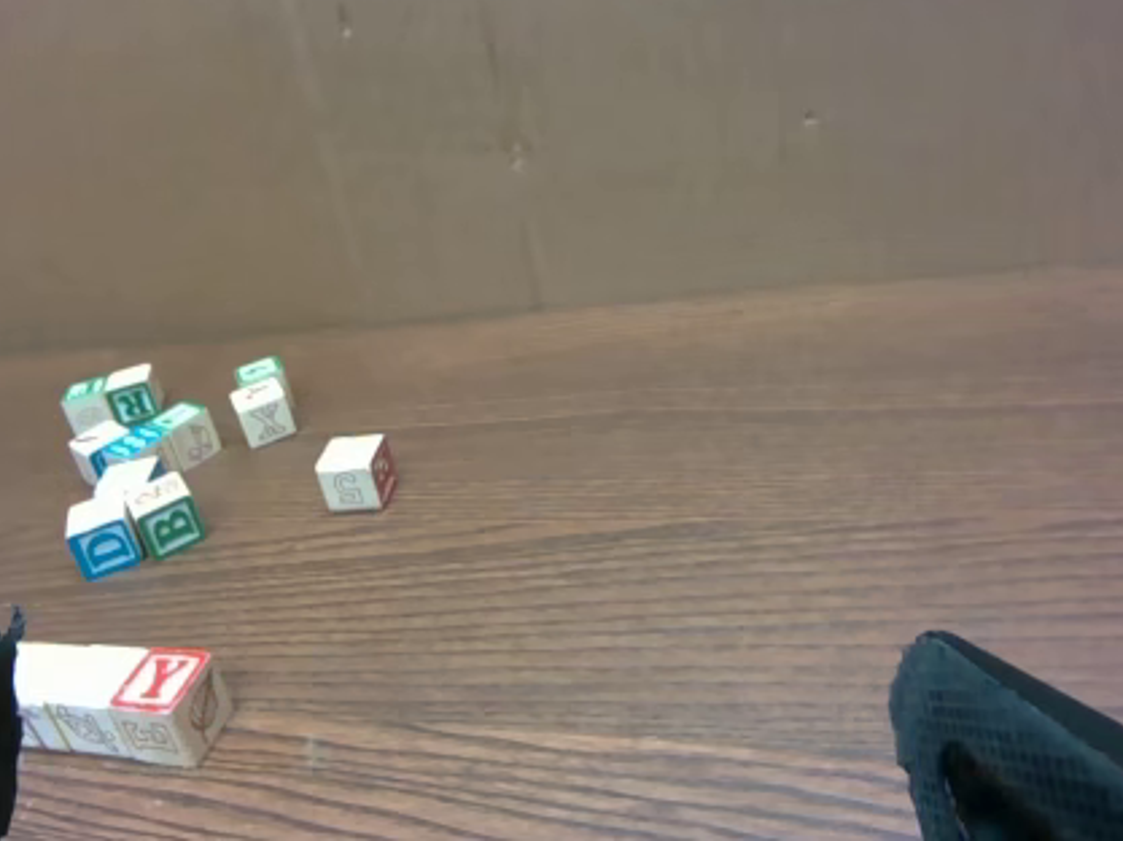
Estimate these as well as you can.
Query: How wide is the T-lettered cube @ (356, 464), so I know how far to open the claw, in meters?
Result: That'd be about 0.040 meters.
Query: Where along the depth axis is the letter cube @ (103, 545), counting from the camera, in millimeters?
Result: I'd estimate 456 millimeters.
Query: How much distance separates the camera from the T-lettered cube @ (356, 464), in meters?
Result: 0.454 meters from the camera.
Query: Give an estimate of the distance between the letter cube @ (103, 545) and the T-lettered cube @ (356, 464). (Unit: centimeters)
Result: About 14.0 centimeters, straight-line.
